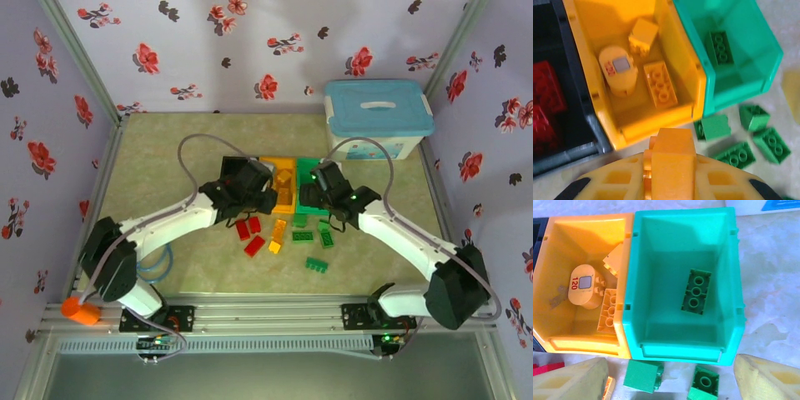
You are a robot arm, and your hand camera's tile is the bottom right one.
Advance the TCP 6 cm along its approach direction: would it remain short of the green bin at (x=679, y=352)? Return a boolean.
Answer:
True
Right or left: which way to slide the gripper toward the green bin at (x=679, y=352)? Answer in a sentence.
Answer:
Relative to the gripper, the green bin at (x=679, y=352) is on the right.
